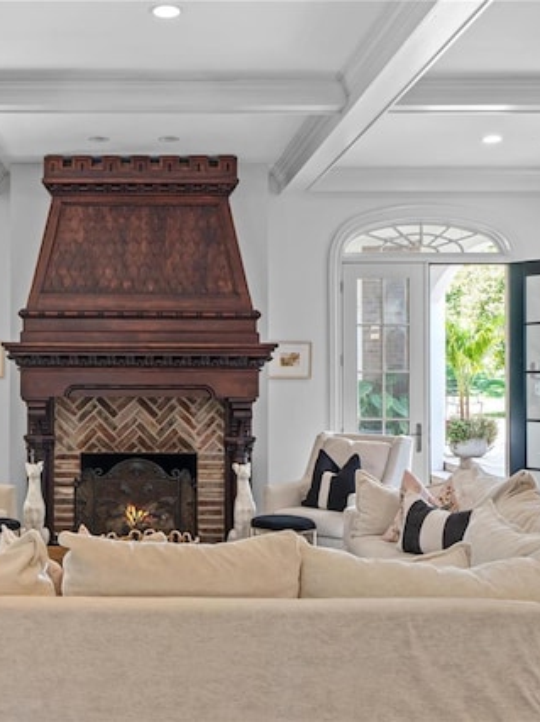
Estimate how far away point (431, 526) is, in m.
4.41
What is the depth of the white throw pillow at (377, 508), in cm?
493.4
